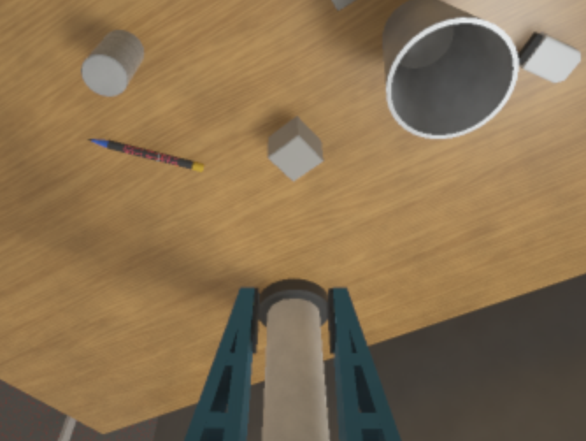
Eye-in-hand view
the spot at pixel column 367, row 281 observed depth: 56.6 cm.
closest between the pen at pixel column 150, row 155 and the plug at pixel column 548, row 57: The plug.
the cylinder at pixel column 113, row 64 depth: 32.0 cm.
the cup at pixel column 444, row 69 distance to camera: 36.1 cm.
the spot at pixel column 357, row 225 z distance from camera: 50.3 cm.
